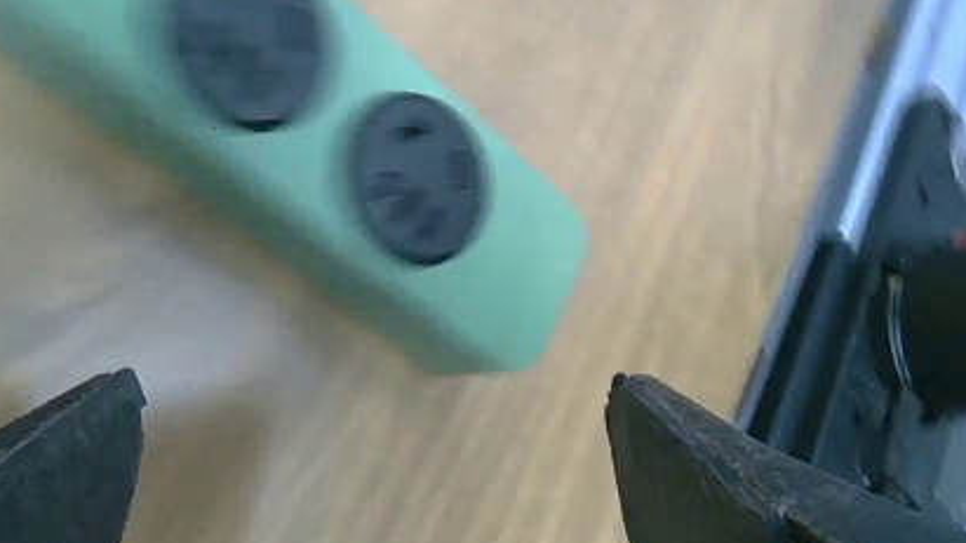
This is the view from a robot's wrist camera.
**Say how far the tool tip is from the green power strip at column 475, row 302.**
approximately 6 centimeters

